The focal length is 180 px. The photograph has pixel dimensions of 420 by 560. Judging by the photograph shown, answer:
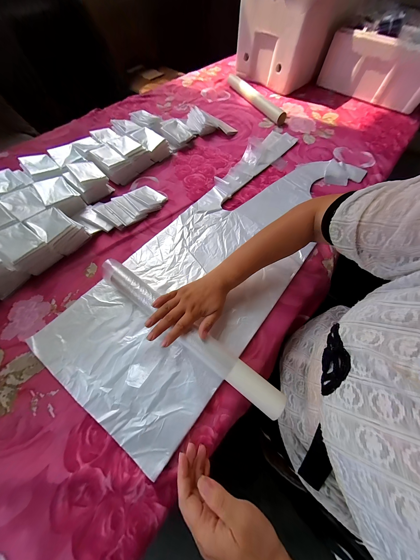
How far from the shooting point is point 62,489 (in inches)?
9.60

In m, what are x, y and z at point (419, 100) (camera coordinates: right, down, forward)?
(0.847, -0.728, 0.737)

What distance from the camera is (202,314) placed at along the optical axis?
30.8cm

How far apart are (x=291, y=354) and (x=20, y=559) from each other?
0.467 m

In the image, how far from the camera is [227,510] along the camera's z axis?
183 millimetres

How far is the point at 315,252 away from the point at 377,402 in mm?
319

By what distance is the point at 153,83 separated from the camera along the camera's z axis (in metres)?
1.149

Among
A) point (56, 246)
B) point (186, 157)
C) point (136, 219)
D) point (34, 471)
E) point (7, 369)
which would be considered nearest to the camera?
point (34, 471)

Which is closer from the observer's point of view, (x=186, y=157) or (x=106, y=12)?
(x=186, y=157)

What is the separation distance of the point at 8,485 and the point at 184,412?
0.791 ft

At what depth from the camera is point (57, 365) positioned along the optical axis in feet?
0.999

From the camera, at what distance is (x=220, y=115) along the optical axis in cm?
67.5

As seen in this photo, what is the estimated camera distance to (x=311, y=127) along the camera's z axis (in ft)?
2.152

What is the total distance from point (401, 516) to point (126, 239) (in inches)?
20.81

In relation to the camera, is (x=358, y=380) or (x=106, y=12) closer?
(x=358, y=380)

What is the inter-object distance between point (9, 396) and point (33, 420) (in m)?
0.057

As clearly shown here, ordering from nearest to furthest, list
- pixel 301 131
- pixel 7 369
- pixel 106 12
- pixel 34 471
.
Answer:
1. pixel 34 471
2. pixel 7 369
3. pixel 301 131
4. pixel 106 12

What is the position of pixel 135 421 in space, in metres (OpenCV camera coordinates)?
(-0.113, 0.215, 0.277)

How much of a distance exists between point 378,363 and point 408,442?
6.2 centimetres

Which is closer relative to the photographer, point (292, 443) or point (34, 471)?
point (34, 471)

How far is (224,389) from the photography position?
31.4 centimetres

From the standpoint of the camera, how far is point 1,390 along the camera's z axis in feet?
0.957

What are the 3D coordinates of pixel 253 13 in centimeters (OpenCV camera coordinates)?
(15.3, -94.2, 64.3)
